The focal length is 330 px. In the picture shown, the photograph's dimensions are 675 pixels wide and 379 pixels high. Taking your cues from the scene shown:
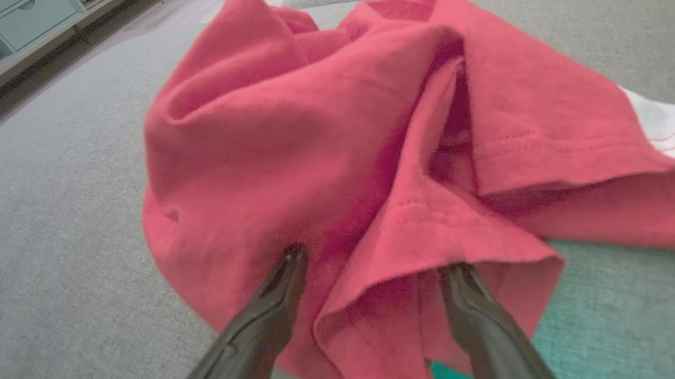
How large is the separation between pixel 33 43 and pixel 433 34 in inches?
94.97

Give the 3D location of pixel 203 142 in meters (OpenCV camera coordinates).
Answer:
(-0.038, -0.013, 0.099)

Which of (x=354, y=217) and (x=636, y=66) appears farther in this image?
(x=636, y=66)

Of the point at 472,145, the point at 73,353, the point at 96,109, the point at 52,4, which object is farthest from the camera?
the point at 52,4

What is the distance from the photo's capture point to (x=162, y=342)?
147 mm

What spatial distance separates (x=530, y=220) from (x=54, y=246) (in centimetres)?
27.3

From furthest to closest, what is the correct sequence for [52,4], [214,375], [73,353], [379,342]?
1. [52,4]
2. [73,353]
3. [379,342]
4. [214,375]

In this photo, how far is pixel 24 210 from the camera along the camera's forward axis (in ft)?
0.84

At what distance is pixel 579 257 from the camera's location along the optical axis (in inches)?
4.36

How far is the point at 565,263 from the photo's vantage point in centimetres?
11.1

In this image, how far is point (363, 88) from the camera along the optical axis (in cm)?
10.1

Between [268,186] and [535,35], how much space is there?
20.9 centimetres

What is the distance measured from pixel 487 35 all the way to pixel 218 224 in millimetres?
116

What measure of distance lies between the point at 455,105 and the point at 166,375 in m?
0.16

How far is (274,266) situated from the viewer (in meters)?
0.10

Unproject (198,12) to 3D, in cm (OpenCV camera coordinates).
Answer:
(-77.0, -98.2, 198.3)

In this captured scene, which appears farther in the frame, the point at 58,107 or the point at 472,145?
the point at 58,107

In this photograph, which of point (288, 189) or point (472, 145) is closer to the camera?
point (288, 189)

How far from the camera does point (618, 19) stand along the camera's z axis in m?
0.20

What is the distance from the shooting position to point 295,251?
101mm

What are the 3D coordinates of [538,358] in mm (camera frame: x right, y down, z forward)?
(42, 35, 60)

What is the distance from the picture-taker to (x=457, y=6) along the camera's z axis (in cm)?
13.8

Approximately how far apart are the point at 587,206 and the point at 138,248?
0.22 m
